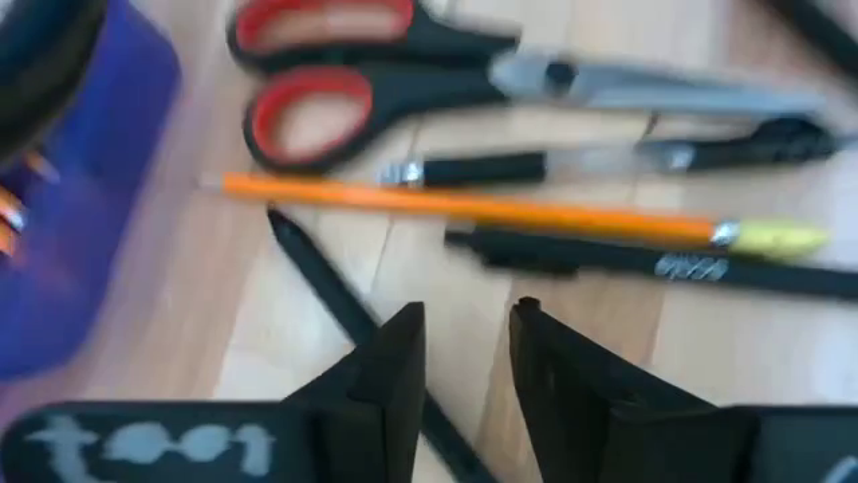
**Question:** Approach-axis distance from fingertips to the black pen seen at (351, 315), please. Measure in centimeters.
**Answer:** ~2.5 cm

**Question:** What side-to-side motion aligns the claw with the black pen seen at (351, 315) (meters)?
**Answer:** 0.035 m left

